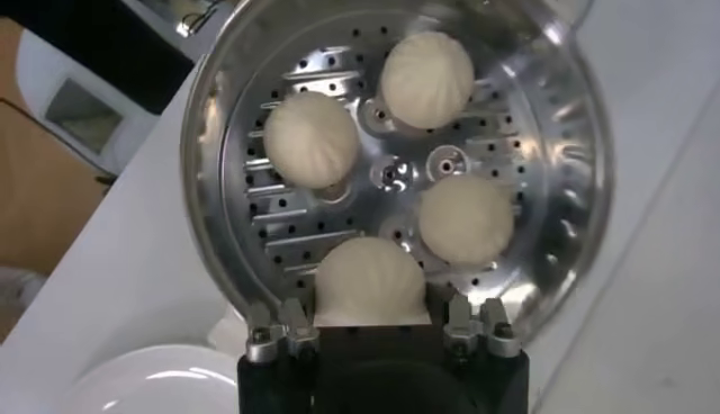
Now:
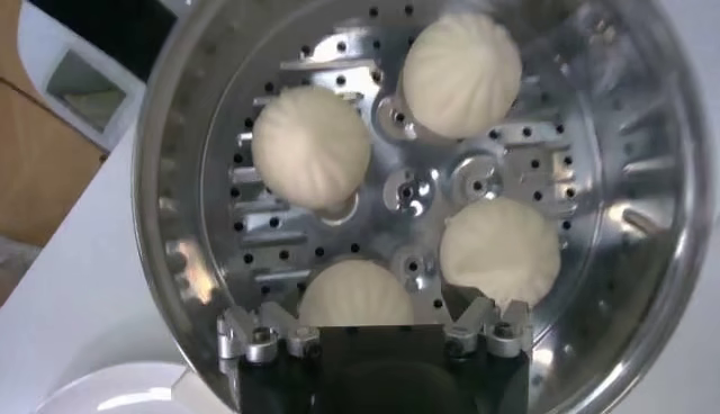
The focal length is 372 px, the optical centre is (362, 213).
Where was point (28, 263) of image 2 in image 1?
[24, 287]
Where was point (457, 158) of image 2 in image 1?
[428, 145]
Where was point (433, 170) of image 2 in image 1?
[410, 155]
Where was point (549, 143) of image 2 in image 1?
[501, 131]
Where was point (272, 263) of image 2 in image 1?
[283, 237]
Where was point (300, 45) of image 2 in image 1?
[299, 60]
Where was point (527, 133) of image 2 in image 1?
[483, 123]
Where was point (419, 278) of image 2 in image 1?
[403, 243]
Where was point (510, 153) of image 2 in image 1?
[470, 139]
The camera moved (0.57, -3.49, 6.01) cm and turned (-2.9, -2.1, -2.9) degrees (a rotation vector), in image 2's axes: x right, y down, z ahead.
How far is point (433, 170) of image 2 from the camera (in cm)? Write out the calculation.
Match in image 1: (410, 155)
Lens distortion: small
With the camera's turn undone = (410, 155) rotated by (2.9, 2.1, 2.9) degrees = (428, 138)
Disparity in y = 138 - 170 = -32 px
Pixels from centre = 138 - 213 = -75 px
Depth = (focal length * move down - pixels from centre * move ahead) / disparity = (372 * (-3.49) - (-75) * 6.01) / (-32) = (-1298.28 - (-450.75)) / (-32) = -847.53 / (-32) = 26.5 cm
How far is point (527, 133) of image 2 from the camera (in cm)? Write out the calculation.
Match in image 1: (483, 123)
Lens distortion: small
With the camera's turn undone = (483, 123) rotated by (2.9, 2.1, 2.9) degrees = (505, 108)
Disparity in y = 108 - 133 = -25 px
Pixels from centre = 108 - 213 = -105 px
Depth = (focal length * move down - pixels from centre * move ahead) / disparity = (372 * (-3.49) - (-105) * 6.01) / (-25) = (-1298.28 - (-631.05)) / (-25) = -667.23 / (-25) = 26.7 cm
